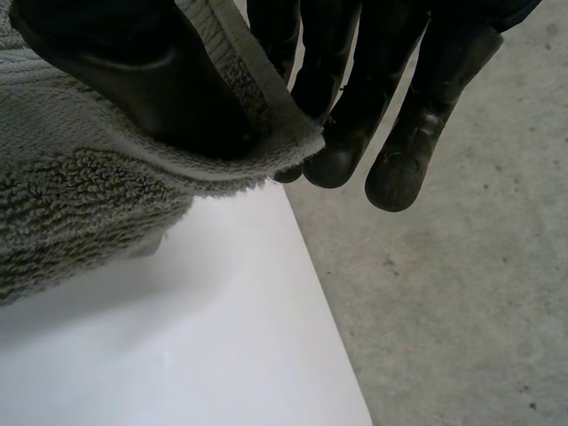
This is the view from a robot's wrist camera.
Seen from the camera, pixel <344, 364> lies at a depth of 49.7 cm.
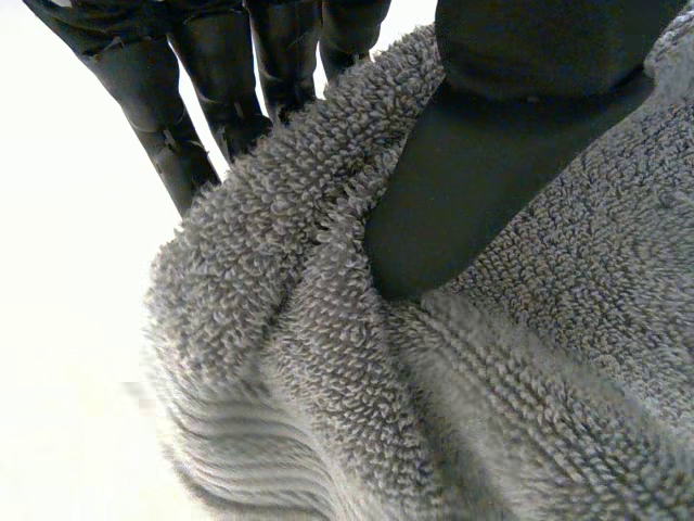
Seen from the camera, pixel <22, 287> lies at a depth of 54.7 cm.
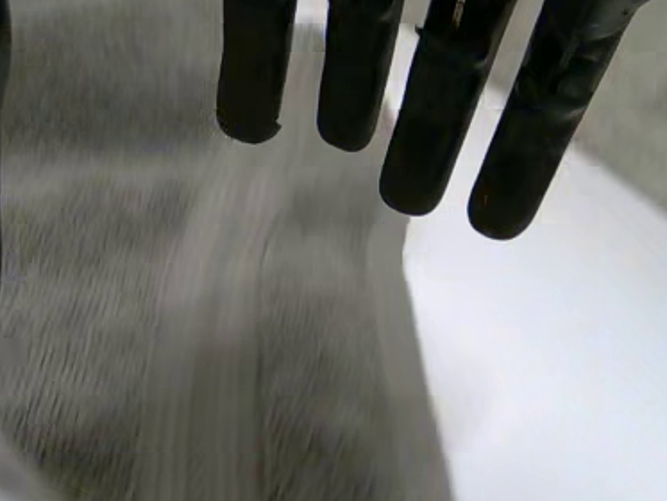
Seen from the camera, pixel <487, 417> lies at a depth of 28.3 cm.
